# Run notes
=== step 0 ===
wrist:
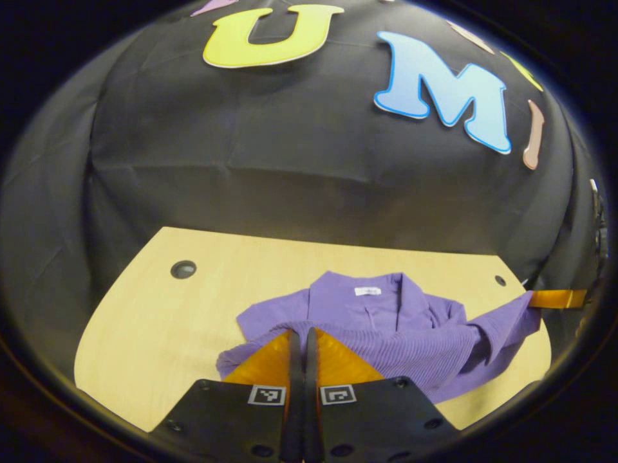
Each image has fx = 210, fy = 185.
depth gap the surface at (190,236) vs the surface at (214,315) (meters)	0.186
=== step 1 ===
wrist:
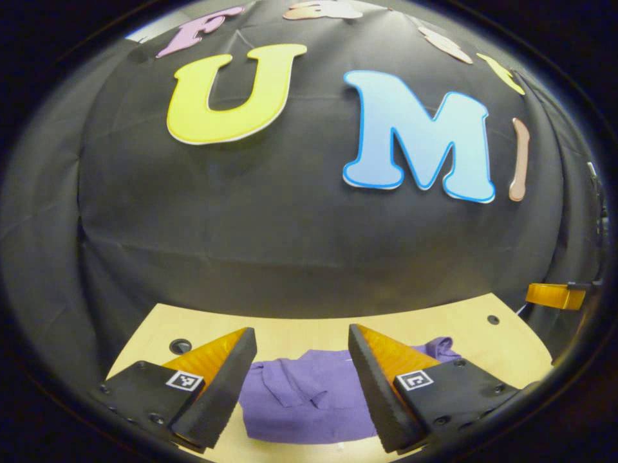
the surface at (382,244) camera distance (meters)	0.407
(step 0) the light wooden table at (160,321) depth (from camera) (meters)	0.249
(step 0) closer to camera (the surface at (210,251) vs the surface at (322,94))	surface at (322,94)
